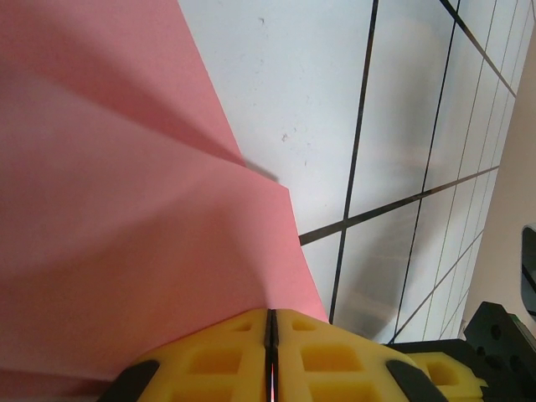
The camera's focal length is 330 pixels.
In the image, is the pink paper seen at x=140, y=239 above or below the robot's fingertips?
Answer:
above
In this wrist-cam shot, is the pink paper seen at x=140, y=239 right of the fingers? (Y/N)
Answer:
N
